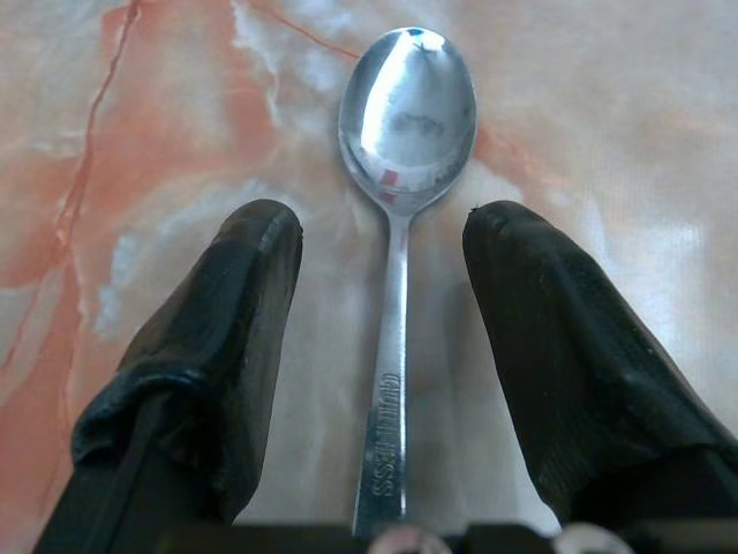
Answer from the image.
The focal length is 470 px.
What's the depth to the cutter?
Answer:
no cutter in this image
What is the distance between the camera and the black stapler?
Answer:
black stapler not found
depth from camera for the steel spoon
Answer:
about 5in
